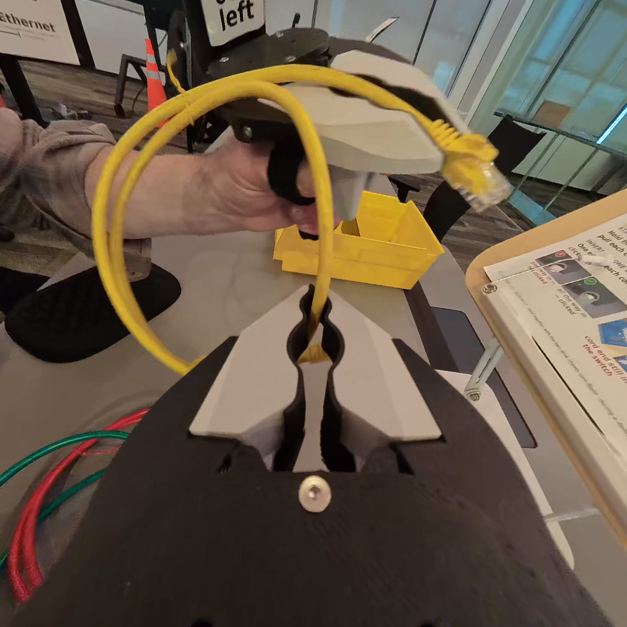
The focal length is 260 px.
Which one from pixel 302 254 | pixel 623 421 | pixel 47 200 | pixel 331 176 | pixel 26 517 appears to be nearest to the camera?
pixel 331 176

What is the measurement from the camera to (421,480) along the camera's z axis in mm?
52

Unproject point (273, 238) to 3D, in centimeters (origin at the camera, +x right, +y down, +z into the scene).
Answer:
(-8.7, -16.1, 56.6)

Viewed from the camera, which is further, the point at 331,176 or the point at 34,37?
the point at 34,37

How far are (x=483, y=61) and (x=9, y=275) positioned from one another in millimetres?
5671

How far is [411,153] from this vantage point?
10.3 centimetres

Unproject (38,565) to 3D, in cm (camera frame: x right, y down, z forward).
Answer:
(-20.6, 18.8, 19.7)

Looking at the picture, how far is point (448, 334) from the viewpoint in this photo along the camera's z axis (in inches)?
18.57

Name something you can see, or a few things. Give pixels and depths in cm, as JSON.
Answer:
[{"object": "instruction board", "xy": [559, 305], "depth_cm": 22.9}, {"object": "yellow bin", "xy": [356, 251], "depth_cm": 45.6}]

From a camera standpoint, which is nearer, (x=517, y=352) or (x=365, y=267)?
(x=517, y=352)

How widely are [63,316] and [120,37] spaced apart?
525.1 centimetres

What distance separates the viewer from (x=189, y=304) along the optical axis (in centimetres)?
39.8

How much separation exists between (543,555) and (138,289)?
0.45 meters

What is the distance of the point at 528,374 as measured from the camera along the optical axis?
213mm

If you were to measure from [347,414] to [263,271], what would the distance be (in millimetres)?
440

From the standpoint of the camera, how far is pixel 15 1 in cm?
44.0

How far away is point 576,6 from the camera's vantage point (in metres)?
3.47

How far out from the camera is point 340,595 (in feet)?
0.13
